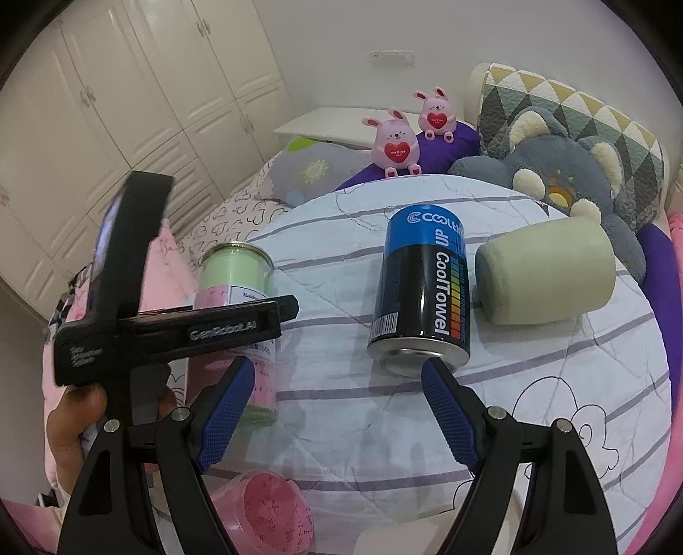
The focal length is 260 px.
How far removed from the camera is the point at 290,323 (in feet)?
0.724

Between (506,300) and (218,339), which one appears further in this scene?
(506,300)

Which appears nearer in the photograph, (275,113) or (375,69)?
(375,69)

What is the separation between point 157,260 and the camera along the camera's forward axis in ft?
2.389

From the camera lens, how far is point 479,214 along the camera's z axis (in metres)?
0.240

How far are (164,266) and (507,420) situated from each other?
894 millimetres

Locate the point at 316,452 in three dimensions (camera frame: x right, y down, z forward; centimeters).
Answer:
(-1.4, 11.0, 15.6)

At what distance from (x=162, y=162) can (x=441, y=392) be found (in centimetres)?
173.7

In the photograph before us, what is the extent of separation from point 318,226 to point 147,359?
227 millimetres

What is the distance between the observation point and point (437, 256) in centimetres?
15.3

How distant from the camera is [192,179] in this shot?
4.506ft

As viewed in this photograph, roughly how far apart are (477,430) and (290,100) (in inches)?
79.84

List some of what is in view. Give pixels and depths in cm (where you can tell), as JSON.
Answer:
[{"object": "pink cup", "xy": [273, 516]}, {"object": "pale green cup", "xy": [546, 273], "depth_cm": 12.8}, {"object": "grey plush bear", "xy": [555, 175]}]

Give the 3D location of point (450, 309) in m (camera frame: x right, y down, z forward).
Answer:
(0.062, 0.010, 0.136)

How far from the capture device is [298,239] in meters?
0.279

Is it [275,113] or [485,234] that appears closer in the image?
[485,234]

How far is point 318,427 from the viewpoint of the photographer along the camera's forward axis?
0.167 meters

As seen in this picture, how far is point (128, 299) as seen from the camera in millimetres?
92
